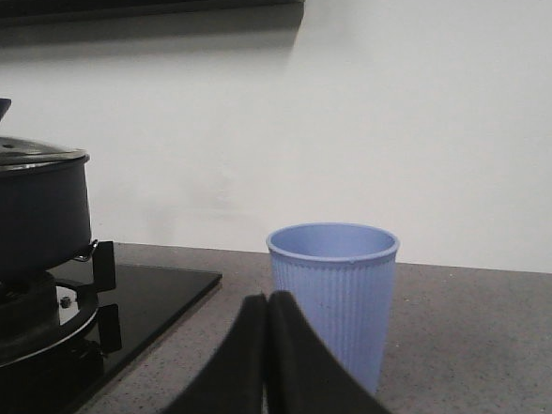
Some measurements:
From where the picture was taken, the spot at x=300, y=117 is about 58.1 cm away.
Of the spot at x=422, y=210 and the spot at x=479, y=356, the more distant from the viewpoint is the spot at x=422, y=210.
The picture puts the spot at x=115, y=28 at a depth of 61.9 cm.
